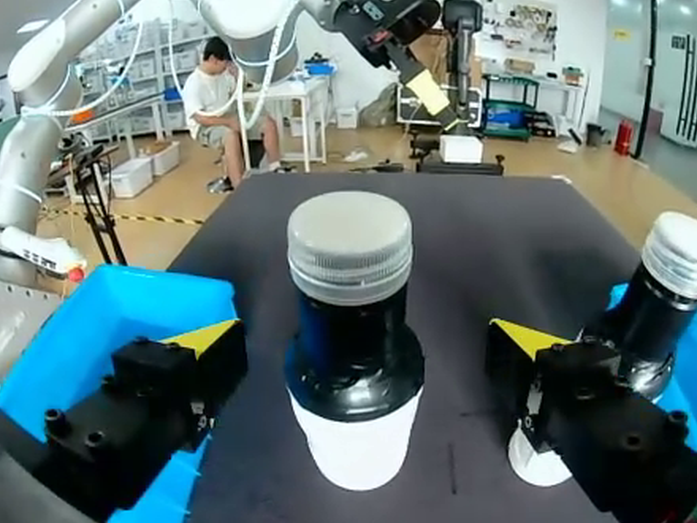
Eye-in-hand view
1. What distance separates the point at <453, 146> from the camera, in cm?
around 227.9 cm
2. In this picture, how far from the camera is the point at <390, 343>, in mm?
around 114 mm
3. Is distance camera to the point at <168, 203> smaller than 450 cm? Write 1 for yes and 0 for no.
1
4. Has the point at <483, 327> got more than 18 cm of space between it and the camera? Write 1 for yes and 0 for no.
1
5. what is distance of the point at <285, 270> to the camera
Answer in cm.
around 40.2 cm
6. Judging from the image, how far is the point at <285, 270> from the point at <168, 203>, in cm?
around 229.5 cm
